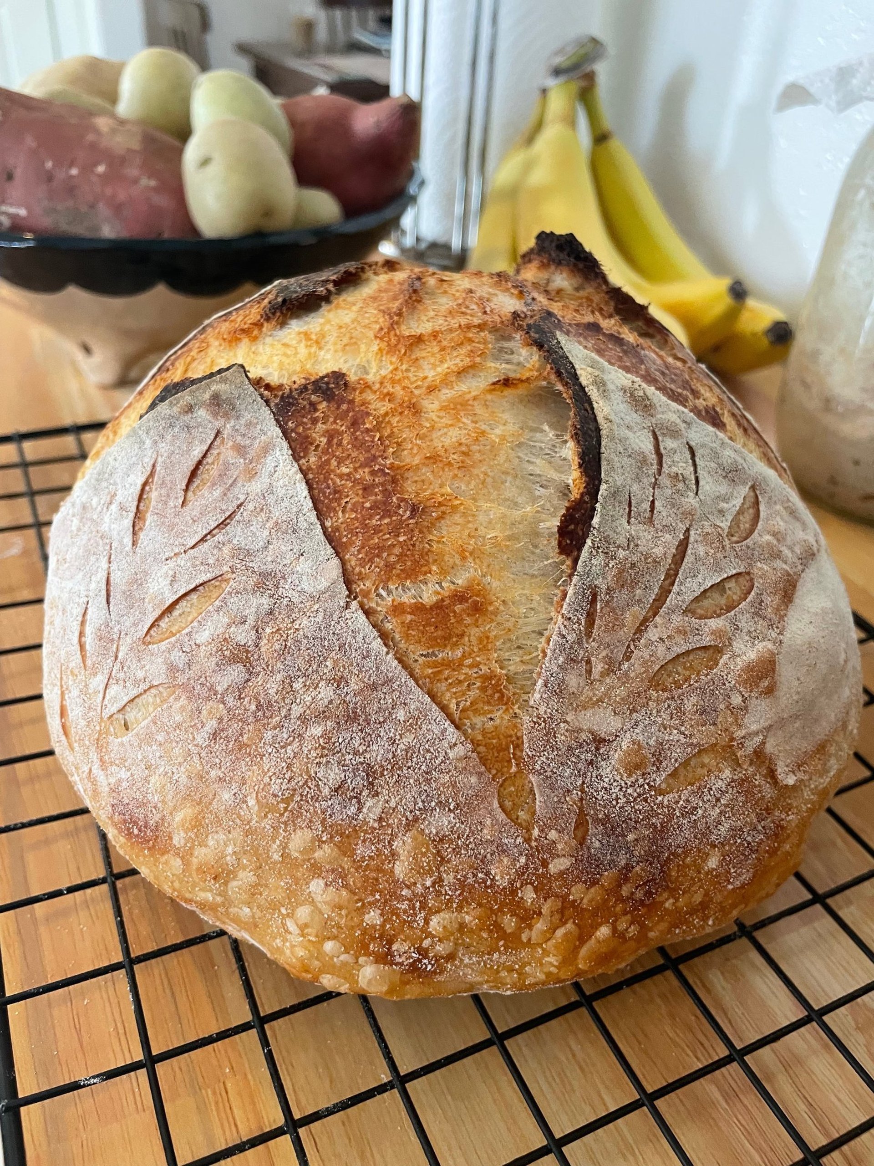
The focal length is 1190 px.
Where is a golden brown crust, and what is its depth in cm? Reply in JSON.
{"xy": [446, 631], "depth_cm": 30.0}
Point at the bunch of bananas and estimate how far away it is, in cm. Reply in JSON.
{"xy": [619, 232], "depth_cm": 60.3}
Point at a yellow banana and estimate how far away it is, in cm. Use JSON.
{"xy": [671, 251], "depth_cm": 58.4}
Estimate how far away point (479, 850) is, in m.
0.286
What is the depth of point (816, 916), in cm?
33.1
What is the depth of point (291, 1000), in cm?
30.9
